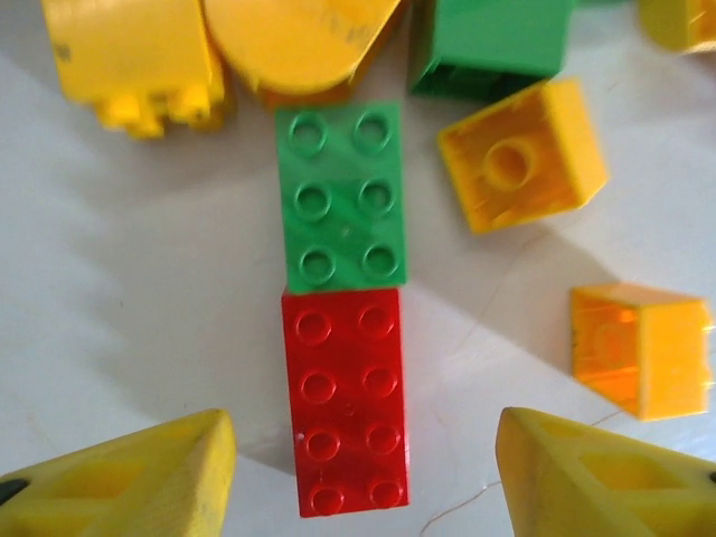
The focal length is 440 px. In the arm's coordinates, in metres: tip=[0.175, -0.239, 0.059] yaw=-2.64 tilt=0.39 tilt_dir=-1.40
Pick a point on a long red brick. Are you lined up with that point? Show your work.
Long red brick: at (344, 397)
Going straight down, the gripper lands at: (353, 391)
Offset right in the picture ≈ -0.003 m
Offset up in the picture ≈ -0.002 m
Picture right, in the arm's axes = (cos(yaw), sin(yaw)) = (cos(-2.64), sin(-2.64)) = (-0.877, -0.481)
Picture up, in the arm's axes = (-sin(yaw), cos(yaw)) = (0.481, -0.877)
Move = offset right × picture right + offset up × picture up = -0.003 × (-0.877, -0.481) + (-0.002) × (0.481, -0.877) = (0.002, 0.003) m
New position = tip + move = (0.175, -0.239) + (0.002, 0.003) = (0.177, -0.236) m
Distance to move = √(0.002² + 0.003²) = 0.004 m
Lined up (within 0.02 m)? 0.004 < 0.02, so yes
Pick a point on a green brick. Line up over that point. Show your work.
Green brick: at (341, 196)
Going straight down, the gripper lands at: (353, 391)
Offset right in the picture ≈ -0.003 m
Offset up in the picture ≈ 0.052 m
Picture right, in the arm's axes = (cos(yaw), sin(yaw)) = (cos(-2.64), sin(-2.64)) = (-0.877, -0.481)
Picture up, in the arm's axes = (-sin(yaw), cos(yaw)) = (0.481, -0.877)
Move = offset right × picture right + offset up × picture up = -0.003 × (-0.877, -0.481) + 0.052 × (0.481, -0.877) = (0.028, -0.044) m
New position = tip + move = (0.175, -0.239) + (0.028, -0.044) = (0.203, -0.283) m
Distance to move = √(0.028² + (-0.044)²) = 0.052 m
Lined up to begin with (within 0.02 m)? 0.052 ≥ 0.02, so no
